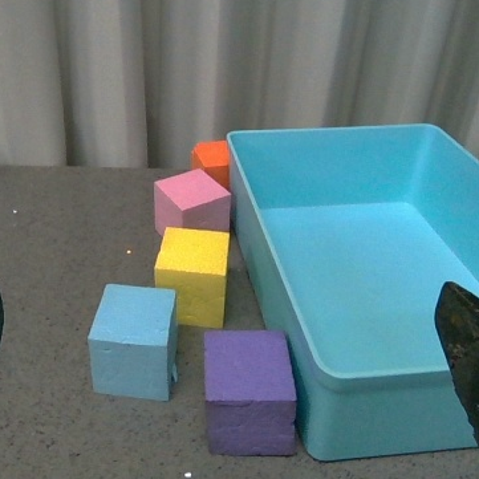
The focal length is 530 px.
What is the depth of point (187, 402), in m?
0.40
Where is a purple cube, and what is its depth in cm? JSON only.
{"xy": [251, 390], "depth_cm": 33.8}
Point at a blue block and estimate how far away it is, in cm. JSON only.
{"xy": [134, 342], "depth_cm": 37.6}
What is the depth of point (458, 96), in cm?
68.3
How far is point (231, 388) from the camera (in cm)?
34.0
